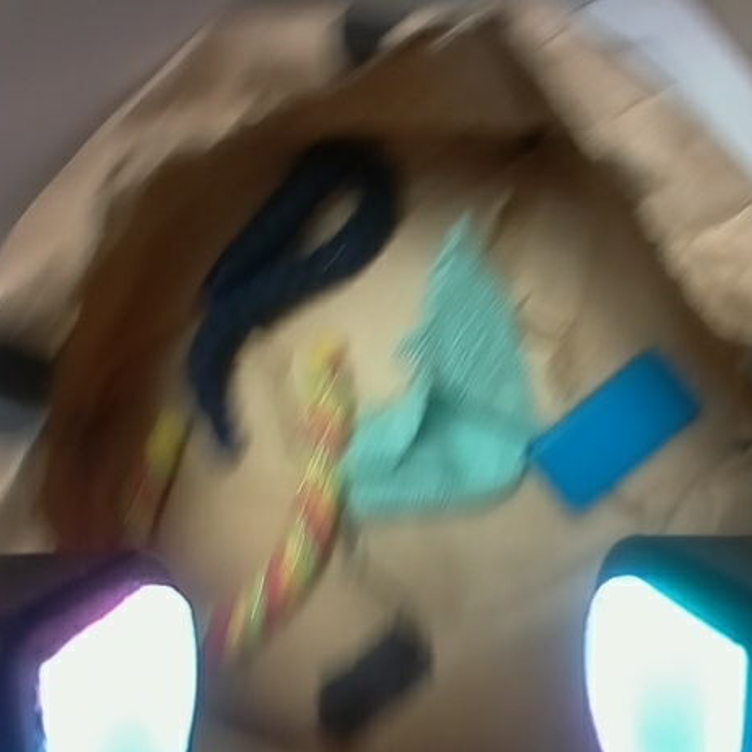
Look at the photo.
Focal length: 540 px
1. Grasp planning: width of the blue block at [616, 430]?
The blue block at [616, 430]: about 3 centimetres.
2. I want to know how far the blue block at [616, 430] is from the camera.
The depth is 20 centimetres.
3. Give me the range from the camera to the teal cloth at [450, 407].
20 centimetres.
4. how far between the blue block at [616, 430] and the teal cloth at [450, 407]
My estimate is 6 centimetres.
